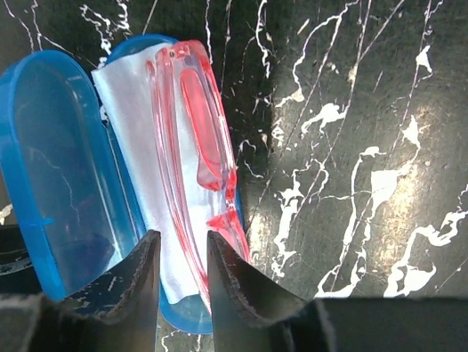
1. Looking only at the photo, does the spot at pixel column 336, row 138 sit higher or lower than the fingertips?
higher
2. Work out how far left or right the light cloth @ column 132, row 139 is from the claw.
2.4 centimeters to the left
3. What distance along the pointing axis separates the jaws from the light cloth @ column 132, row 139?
4.7 centimeters
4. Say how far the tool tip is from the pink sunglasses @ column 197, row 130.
5.1 centimeters
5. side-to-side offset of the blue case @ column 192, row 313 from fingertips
0.5 centimeters to the right
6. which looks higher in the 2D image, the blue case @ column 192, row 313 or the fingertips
the fingertips
